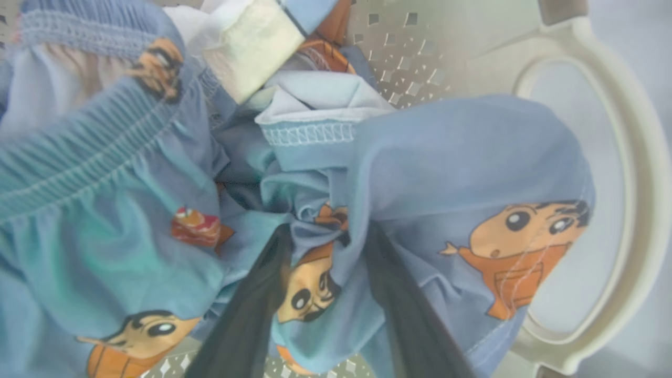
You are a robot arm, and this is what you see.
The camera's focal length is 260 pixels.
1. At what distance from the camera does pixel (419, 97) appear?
Somewhere near 8.8in.
